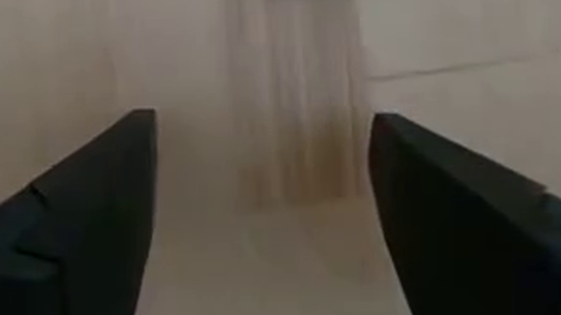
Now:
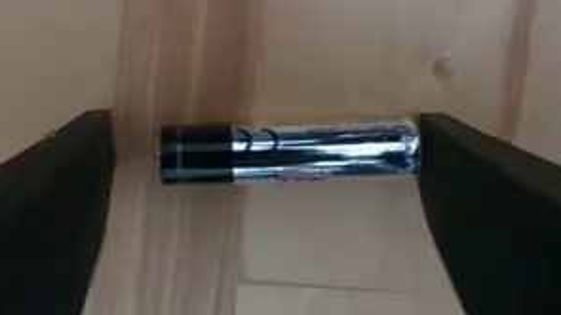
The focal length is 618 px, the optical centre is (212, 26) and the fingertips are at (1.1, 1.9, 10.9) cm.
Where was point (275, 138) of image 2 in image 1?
out of view
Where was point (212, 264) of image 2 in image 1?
[339, 64]
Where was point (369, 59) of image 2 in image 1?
out of view
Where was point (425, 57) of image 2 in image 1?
out of view
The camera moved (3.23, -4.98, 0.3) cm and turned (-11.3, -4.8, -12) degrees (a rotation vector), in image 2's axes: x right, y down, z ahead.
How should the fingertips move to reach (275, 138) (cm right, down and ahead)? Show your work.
Match in image 1: out of view, so can't triangulate
Estimated depth ≈ 10.0 cm
Right of the camera = (x − centre x) × depth / focal length = (275 − 212) × 10.0 / 618 = 1.0 cm
Down from the camera = (y − centre y) × depth / focal length = (138 − 26) × 10.0 / 618 = 1.8 cm
From the fingertips = (right, down, depth) − fingertips = (1.0, 1.8, 10.0) − (1.1, 1.9, 10.9) = (-0.1, -0.1, -0.9) cm
Between the fingers? yes
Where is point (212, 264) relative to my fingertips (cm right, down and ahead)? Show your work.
Match in image 1: (339, 64)
Lens distortion: small
Corrected for the turn = (339, 64) rotated by (11.3, 4.8, 12) degrees = (396, -26)
Parallax in y = -26 − 264 = -290 px
Pixels from centre = -26 − 26 = -52 px
Depth = (focal length × move down − pixels from centre × move ahead) / parallax = (618 × (-4.98) − (-52) × 0.3) / (-290) = (-3077.64 − (-15.6)) / (-290) = -3062.04 / (-290) = 10.6 cm
Right of the camera = (x − centre x) × depth / focal length = (212 − 212) × 10.6 / 618 = 0.0 cm
Down from the camera = (y − centre y) × depth / focal length = (264 − 26) × 10.6 / 618 = 4.1 cm
From the fingertips = (right, down, depth) − fingertips = (0.0, 4.1, 10.6) − (1.1, 1.9, 10.9) = (-1.1, 2.2, -0.3) cm
Between the fingers? no
